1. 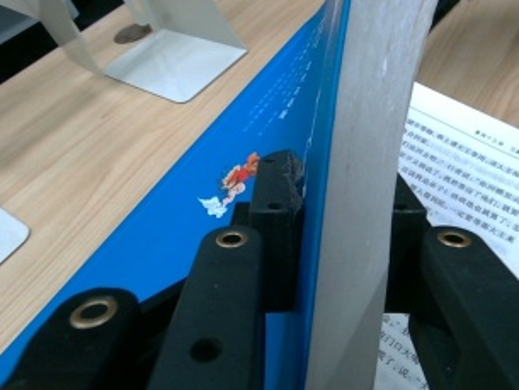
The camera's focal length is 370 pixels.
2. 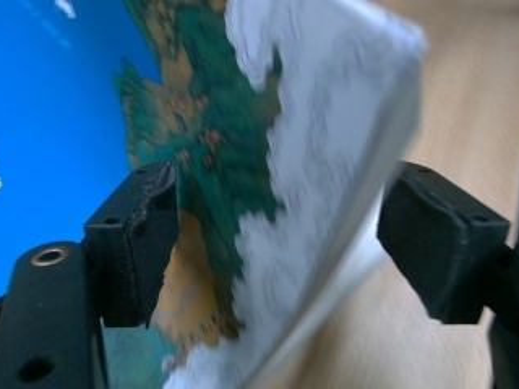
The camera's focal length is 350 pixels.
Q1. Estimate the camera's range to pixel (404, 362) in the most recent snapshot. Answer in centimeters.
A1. 12.4 cm

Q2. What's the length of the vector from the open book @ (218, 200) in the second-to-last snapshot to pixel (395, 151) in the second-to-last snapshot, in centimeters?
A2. 10.9 cm

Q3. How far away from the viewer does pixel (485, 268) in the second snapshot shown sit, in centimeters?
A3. 7.3 cm

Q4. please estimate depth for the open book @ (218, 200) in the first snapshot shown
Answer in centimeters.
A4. 17.1 cm

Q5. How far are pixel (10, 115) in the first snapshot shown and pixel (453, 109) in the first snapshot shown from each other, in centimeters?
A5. 39.3 cm

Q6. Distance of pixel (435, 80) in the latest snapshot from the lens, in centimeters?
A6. 19.0 cm

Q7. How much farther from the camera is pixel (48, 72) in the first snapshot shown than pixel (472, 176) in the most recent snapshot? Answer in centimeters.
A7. 26.1 cm

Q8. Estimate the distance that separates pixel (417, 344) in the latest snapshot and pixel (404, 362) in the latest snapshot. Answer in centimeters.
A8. 0.8 cm

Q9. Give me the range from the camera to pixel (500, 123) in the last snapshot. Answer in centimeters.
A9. 17.2 cm

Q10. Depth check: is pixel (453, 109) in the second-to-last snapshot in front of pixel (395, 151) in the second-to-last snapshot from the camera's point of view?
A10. no

